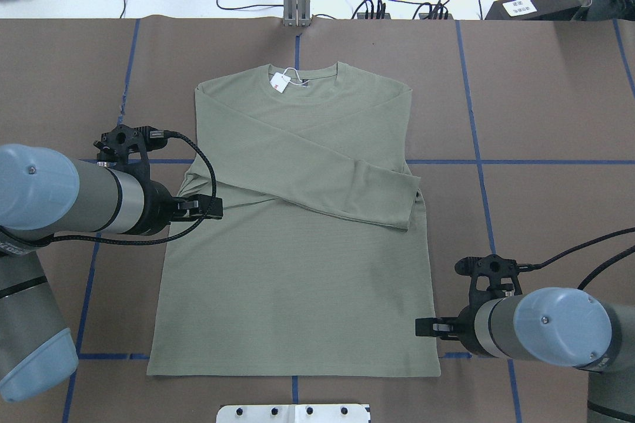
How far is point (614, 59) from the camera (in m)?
1.010
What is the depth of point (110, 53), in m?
0.992
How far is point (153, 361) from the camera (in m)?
0.739
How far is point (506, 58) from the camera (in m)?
1.005
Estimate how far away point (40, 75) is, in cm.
97.4
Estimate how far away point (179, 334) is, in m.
0.765
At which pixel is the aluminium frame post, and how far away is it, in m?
(296, 13), 0.991 m
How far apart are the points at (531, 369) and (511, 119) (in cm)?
53.6
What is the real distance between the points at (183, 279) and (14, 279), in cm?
39.8
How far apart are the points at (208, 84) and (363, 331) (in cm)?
64.8
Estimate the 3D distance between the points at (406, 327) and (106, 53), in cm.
92.6
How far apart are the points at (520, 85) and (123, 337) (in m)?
1.024
